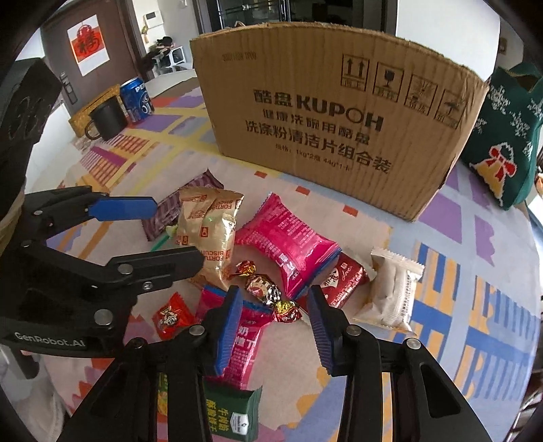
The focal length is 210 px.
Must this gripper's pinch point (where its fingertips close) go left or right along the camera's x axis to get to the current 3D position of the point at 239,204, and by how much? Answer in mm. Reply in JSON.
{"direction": "left", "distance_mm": 25}

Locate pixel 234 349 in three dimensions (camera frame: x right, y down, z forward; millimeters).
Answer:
(-26, 74, 119)

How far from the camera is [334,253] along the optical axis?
157 millimetres

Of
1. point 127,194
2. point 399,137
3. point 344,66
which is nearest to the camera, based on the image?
point 344,66

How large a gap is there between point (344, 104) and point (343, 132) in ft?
0.076

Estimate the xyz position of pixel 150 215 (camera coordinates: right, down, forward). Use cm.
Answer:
(-10.2, -1.5, 15.0)

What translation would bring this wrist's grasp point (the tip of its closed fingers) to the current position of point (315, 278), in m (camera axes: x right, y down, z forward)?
(0.029, -0.004, 0.020)

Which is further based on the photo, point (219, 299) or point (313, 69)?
point (219, 299)

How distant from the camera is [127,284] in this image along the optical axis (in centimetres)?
6.8

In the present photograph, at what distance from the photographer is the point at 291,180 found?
0.208 m

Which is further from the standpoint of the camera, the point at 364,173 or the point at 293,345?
the point at 364,173

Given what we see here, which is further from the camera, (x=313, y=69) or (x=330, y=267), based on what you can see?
(x=330, y=267)

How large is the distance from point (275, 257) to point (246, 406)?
3.92 inches

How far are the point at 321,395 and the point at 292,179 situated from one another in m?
0.194

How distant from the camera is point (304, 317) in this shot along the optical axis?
0.139m

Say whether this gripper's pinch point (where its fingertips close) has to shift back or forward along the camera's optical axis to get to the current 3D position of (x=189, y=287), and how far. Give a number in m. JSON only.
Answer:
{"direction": "forward", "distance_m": 0.030}

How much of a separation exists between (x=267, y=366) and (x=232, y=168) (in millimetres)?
199

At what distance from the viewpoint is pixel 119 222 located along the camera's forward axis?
8.05 inches

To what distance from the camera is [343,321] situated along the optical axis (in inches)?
3.28

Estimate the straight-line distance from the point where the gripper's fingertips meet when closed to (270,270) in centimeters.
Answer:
2.5

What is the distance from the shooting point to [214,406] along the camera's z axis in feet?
0.301

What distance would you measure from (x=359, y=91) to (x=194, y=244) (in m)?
0.150

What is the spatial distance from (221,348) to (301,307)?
7.8 cm

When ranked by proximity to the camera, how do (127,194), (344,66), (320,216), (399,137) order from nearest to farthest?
(344,66) → (399,137) → (320,216) → (127,194)

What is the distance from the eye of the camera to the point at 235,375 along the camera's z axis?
111 mm

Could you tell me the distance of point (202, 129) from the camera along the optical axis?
0.289m

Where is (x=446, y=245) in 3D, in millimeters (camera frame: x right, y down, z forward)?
(171, 11, 156)
